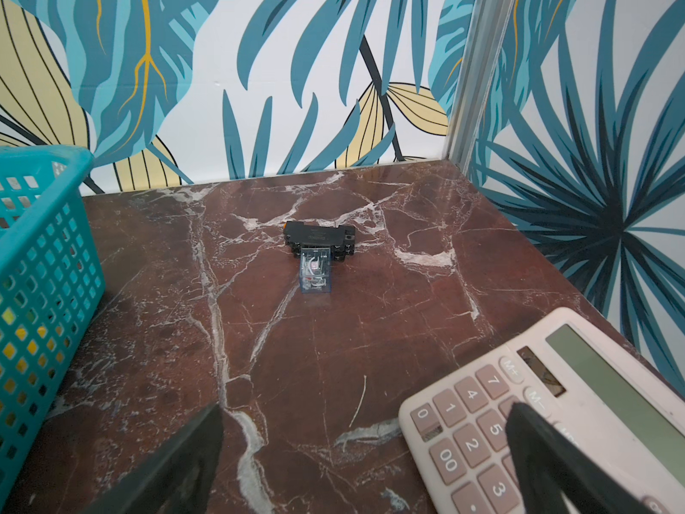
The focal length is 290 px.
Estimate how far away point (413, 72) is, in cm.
41.7
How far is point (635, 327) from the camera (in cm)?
28.3
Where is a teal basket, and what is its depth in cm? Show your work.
Location: (33, 288)
Edges: (32, 147), (32, 442)
Apparent span = 442 - 147 = 295 px
Real span: about 18.7 cm
Distance = focal length * real span / apparent span = 290 * 18.7 / 295 = 18.4 cm
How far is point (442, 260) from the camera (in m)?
0.302
